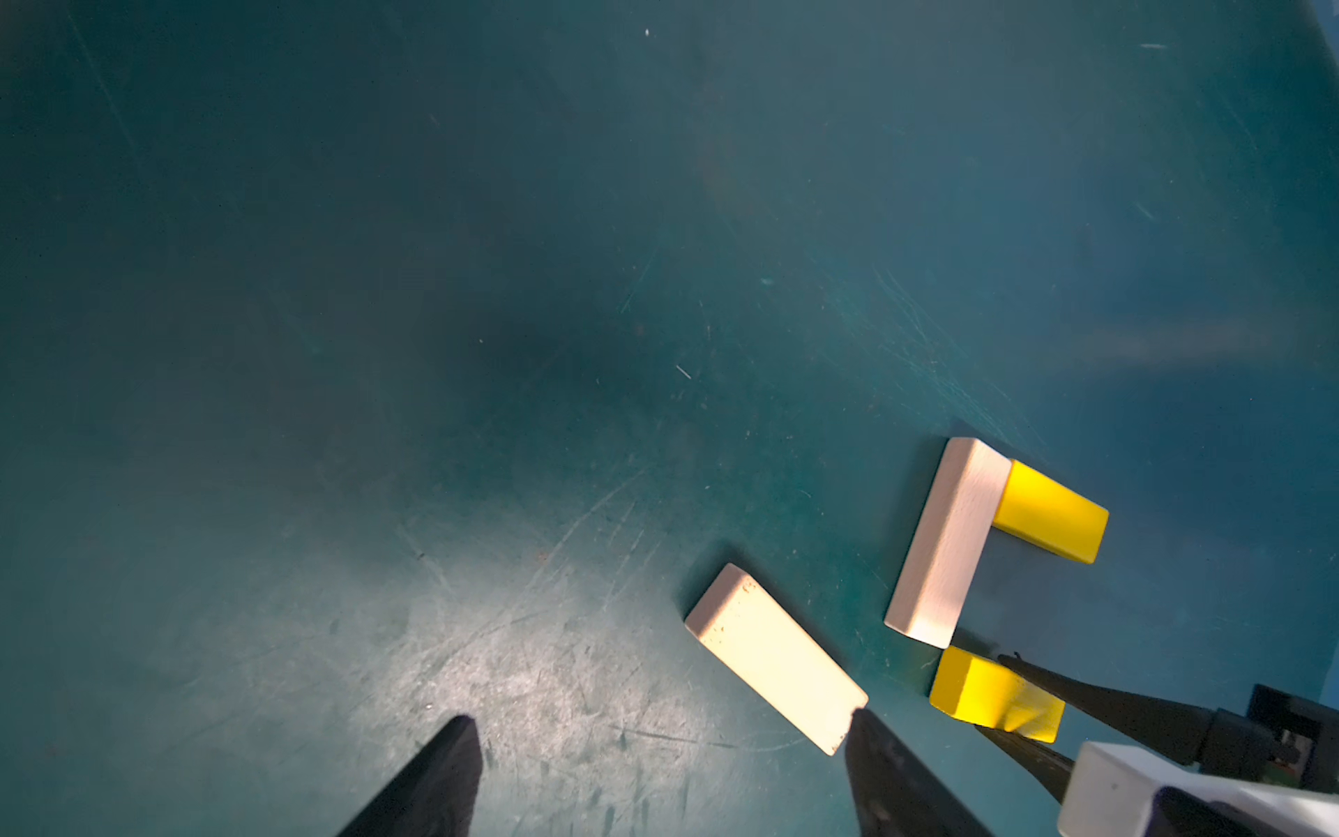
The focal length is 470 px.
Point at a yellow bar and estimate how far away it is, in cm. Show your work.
Position in the image: (1043, 513)
Edges: (1038, 545), (1064, 487)
Size in the image = √((1064 − 1038)² + (545 − 487)²) = 64 px
Actual size ≈ 3.0 cm
Depth = focal length × actual size ÷ size in the image = 470 × 3.0 ÷ 64 = 22.0 cm
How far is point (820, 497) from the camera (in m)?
0.193
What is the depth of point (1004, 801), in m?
0.268
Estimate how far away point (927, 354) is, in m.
0.207
